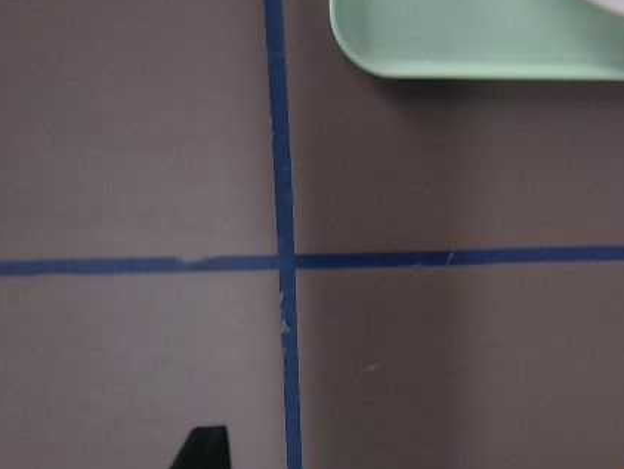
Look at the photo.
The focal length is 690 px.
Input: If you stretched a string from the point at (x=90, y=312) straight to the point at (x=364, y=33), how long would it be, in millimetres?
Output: Just about 229 mm.
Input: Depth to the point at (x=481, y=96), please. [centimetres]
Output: Roughly 39.1 cm from the viewpoint.
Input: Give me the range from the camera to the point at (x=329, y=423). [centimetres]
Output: Roughly 44.7 cm from the viewpoint.
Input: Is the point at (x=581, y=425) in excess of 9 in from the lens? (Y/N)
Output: Y
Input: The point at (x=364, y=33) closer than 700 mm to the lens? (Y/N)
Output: Y
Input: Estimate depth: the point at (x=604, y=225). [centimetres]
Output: It's about 40.9 cm away.
